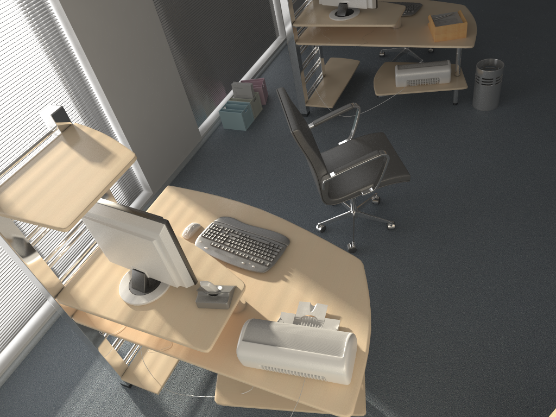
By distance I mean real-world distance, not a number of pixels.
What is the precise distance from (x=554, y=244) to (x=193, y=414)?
7.76 ft

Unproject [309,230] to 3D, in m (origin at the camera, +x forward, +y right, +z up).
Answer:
(3.44, 0.23, -0.16)

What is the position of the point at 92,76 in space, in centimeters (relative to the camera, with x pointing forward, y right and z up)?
(329, -127, 90)

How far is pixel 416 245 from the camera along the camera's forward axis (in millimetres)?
3161

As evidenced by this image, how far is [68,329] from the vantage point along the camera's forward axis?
3192mm

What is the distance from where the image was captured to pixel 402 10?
3.71 meters

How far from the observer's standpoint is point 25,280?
311cm

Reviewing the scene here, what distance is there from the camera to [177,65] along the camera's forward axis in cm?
413

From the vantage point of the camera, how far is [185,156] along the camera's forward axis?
4322 mm

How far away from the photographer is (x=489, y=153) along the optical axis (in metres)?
3.67

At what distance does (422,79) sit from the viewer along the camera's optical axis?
12.9 feet

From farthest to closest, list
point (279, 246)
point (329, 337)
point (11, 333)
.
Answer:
point (11, 333) > point (279, 246) > point (329, 337)

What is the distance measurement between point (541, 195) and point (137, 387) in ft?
9.43

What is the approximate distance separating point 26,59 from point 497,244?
3099 mm

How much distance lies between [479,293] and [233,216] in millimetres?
1505

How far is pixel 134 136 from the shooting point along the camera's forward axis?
12.1 feet

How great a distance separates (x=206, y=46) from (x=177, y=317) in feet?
10.4

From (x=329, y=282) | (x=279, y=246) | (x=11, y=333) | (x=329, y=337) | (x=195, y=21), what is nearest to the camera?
(x=329, y=337)

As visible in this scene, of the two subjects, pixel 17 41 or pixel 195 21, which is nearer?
pixel 17 41

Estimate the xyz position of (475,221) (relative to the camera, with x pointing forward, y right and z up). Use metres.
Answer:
(3.21, 1.32, -0.09)

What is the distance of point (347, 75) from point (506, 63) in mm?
1488

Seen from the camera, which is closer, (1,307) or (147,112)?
(1,307)

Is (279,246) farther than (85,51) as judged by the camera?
No
